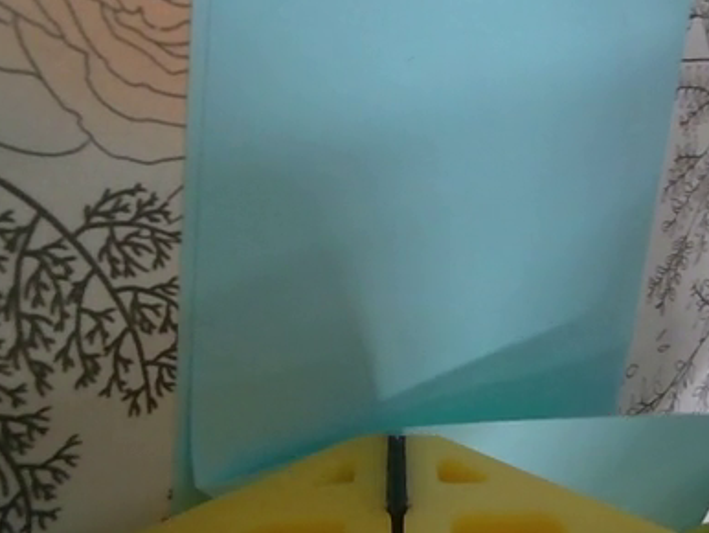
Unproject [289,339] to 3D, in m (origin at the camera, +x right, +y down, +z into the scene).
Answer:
(-0.007, 0.008, 0.084)

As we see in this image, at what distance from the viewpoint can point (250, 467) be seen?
86mm

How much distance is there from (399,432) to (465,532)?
0.030 metres

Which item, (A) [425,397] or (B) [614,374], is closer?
(A) [425,397]

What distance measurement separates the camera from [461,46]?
3.49 inches

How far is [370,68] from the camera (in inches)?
3.15

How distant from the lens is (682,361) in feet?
0.558

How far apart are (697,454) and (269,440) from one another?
79mm

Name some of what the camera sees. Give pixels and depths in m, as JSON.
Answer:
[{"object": "sheet", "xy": [432, 78], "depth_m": 0.087}]

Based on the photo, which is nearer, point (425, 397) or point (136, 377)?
point (136, 377)

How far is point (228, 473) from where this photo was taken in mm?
84

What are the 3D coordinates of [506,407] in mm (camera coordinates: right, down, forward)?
(25, 23, 121)

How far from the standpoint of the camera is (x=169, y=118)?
0.066 metres

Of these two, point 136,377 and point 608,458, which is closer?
point 136,377

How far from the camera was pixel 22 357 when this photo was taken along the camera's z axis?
64mm

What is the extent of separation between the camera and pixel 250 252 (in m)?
0.077

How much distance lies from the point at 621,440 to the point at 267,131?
78 millimetres
